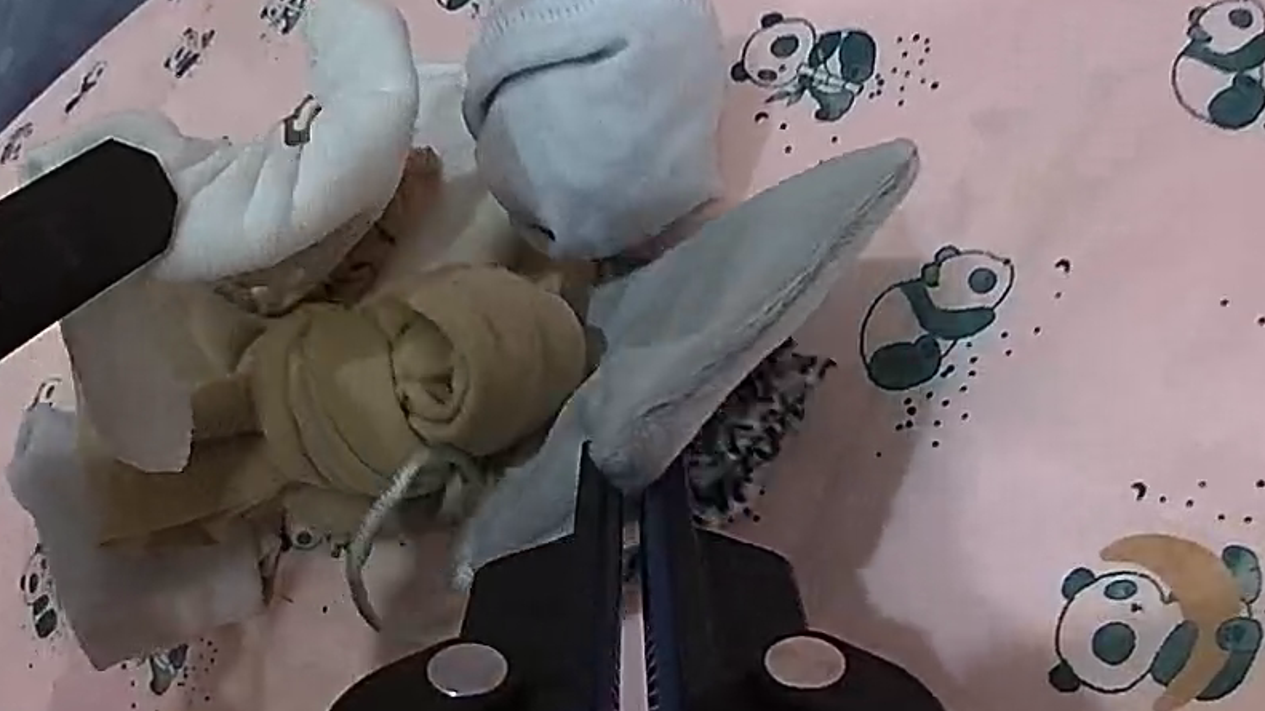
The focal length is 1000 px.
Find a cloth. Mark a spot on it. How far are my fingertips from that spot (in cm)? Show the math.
Where the fingertips would meet: pixel (640, 512), depth ≈ 12.9 cm
Cloth: pixel (594, 75), depth ≈ 18.3 cm
Ahead = object depth − fingertip depth = 18.3 − 12.9 = 5.4 cm
Right of the fingertips ≈ -0.8 cm
Down from the fingertips ≈ -6.7 cm
Total distance = √(ahead² + right² + down²) = √(5.4² + (-0.8)² + (-6.7)²) = 8.6 cm
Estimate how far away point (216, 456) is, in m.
0.188
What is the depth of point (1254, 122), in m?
0.160
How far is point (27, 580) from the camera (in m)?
0.276
